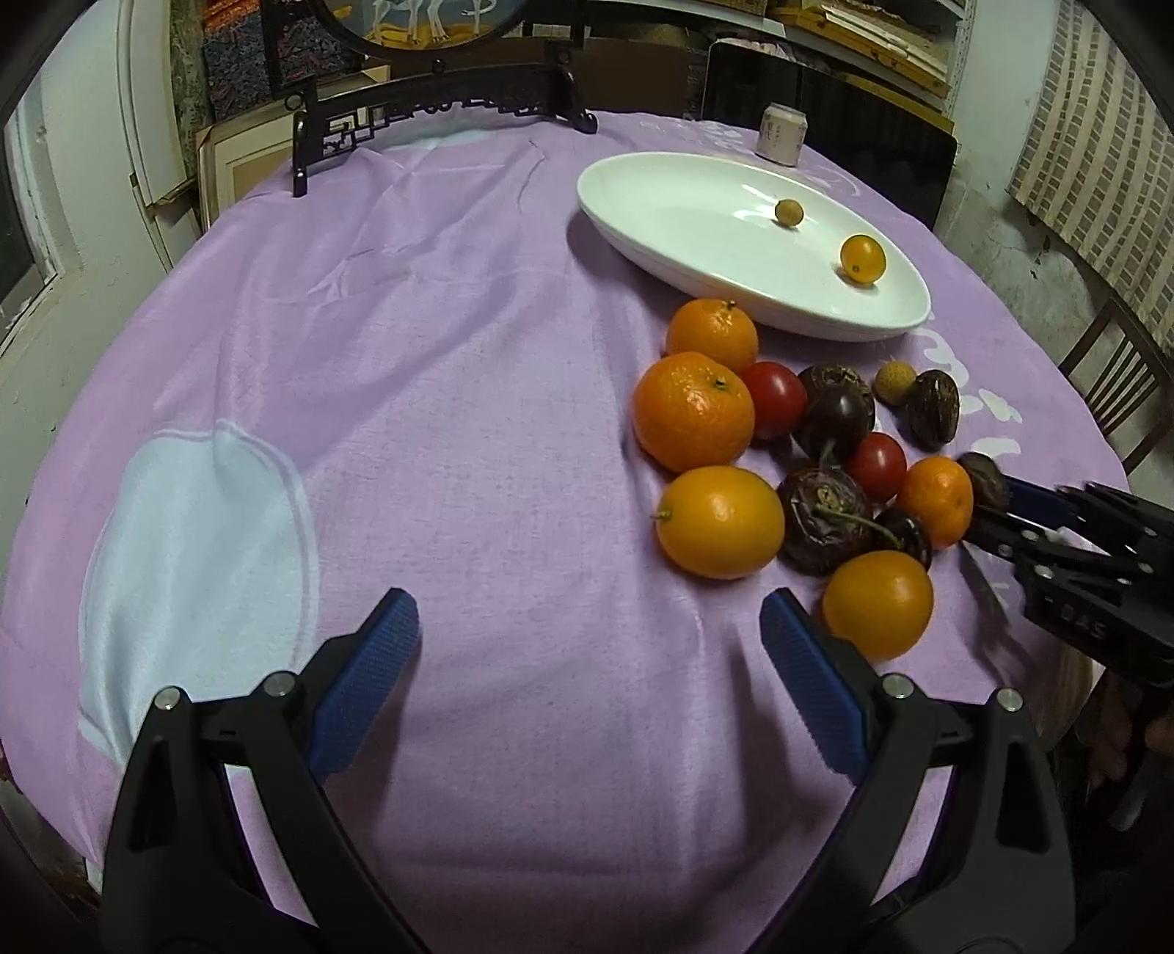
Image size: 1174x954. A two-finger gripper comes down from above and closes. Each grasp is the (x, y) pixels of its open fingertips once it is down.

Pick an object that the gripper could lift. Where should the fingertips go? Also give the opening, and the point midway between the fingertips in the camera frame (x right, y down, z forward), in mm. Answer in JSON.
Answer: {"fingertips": [[636, 483], [791, 589]], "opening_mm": 62, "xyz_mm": [41, 22, 138]}

